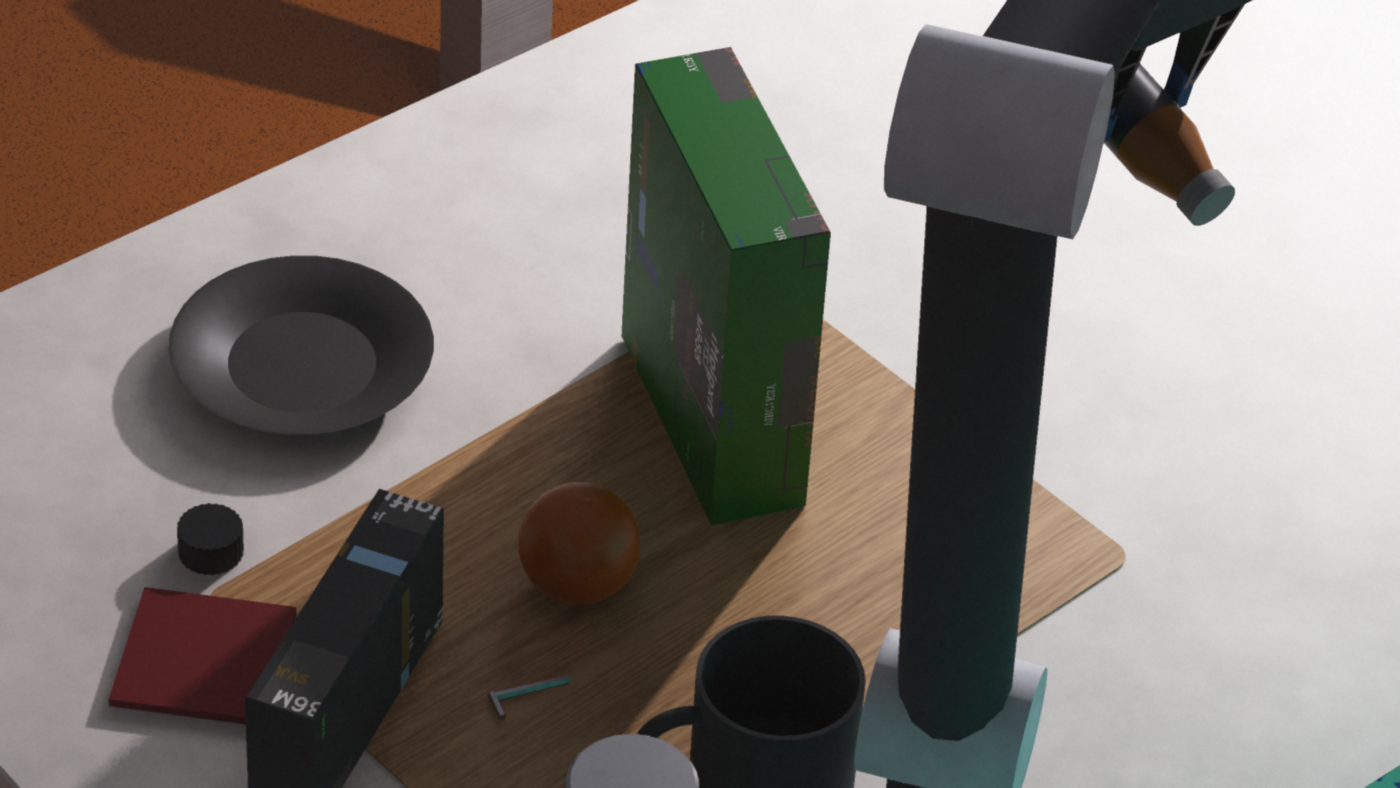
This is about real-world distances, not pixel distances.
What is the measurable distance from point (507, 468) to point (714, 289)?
0.196 meters

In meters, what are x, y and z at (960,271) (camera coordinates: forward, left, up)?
(1.839, -0.110, 0.052)

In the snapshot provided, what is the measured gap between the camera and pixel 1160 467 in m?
2.491

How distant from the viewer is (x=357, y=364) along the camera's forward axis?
99.00 inches

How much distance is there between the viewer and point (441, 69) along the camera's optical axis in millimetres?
3914

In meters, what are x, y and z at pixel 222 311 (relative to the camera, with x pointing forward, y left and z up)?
(2.530, 0.277, 0.048)

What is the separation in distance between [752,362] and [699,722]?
22.1 centimetres

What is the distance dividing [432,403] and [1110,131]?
1.412 feet

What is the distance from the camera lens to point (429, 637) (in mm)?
2357

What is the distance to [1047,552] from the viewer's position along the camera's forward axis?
2.434 meters

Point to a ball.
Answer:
(579, 543)

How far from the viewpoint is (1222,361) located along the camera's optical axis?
255.9cm

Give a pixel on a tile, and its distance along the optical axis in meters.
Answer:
[197,654], 2.339 meters

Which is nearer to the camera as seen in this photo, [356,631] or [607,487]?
[356,631]

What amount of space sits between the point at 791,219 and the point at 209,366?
38.5 centimetres

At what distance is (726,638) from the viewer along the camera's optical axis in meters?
2.270

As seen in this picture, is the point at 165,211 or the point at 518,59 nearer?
the point at 518,59

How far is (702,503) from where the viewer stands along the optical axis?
2.444 metres

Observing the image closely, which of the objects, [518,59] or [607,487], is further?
[518,59]
